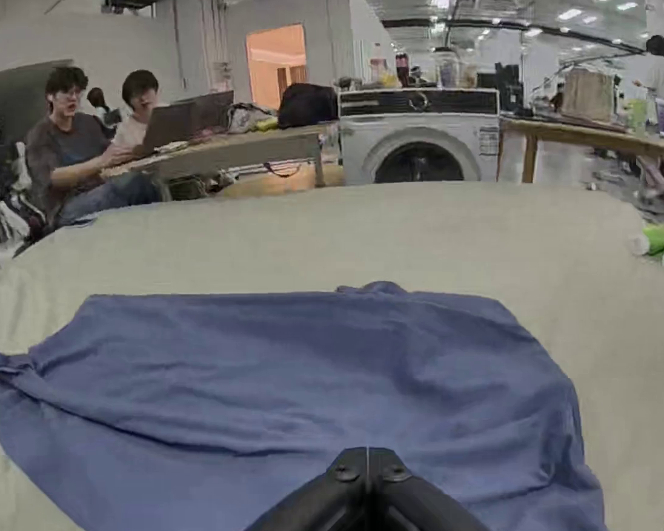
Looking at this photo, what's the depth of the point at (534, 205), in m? Roughly 0.712 m from the viewpoint.
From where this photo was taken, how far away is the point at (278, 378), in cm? 30.1 cm, roughly.
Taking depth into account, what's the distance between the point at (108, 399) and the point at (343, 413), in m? Straight line: 0.248 m.
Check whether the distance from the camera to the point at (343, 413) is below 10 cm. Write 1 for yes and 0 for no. 0
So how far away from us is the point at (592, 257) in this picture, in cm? 45.4 cm or so.
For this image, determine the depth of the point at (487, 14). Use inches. Close to 229.9 in.
